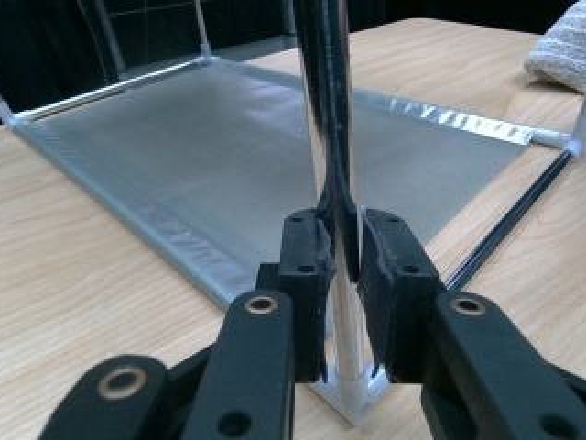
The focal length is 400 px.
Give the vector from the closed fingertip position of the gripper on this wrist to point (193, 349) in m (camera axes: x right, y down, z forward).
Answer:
(-0.059, 0.052, 0.072)

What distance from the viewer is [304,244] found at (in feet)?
0.29

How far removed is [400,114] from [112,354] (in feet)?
1.01

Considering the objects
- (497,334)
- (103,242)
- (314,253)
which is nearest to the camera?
(497,334)

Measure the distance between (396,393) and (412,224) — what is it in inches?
4.36

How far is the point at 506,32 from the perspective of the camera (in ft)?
1.86

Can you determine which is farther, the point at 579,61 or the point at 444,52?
the point at 444,52

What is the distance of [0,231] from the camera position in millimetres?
280

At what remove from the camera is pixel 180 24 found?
1745 millimetres

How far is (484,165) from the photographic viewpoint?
0.28 m

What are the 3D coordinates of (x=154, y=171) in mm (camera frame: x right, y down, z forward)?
(-112, -39, 327)

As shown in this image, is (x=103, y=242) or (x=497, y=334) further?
(x=103, y=242)

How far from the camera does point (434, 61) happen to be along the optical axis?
1.601 feet

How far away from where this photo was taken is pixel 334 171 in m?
0.09

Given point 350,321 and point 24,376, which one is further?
point 24,376

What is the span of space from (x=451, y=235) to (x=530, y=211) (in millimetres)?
56

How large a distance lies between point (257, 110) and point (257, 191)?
0.15 metres

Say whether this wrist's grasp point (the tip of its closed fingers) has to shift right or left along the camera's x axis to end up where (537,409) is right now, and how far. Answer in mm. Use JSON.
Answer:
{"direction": "right", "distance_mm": 18}

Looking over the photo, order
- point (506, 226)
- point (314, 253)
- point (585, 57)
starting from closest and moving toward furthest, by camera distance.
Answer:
1. point (314, 253)
2. point (506, 226)
3. point (585, 57)

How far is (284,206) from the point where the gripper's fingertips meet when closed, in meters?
0.16

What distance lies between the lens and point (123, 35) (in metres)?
1.61

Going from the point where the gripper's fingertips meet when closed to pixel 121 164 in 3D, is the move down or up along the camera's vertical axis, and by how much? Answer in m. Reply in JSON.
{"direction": "up", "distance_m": 0.055}

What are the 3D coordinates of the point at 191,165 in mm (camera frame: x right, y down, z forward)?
(-83, -44, 329)

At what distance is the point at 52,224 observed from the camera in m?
0.28

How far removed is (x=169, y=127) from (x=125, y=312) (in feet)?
0.79

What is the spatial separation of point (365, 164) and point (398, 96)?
144mm

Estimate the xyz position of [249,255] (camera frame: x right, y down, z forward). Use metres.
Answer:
(-0.025, 0.021, 0.233)
